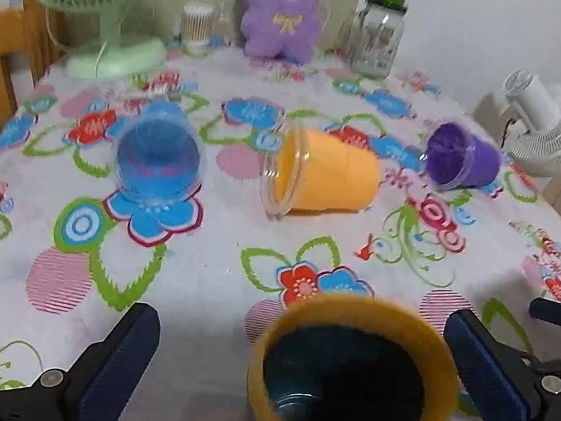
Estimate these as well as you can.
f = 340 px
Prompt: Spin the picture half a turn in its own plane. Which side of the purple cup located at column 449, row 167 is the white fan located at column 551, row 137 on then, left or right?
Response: left

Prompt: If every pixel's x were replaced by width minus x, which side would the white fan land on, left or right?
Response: left

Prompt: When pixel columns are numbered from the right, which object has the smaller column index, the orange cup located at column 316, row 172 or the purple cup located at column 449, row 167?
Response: the purple cup

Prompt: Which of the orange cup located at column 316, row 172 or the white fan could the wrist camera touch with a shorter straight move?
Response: the orange cup

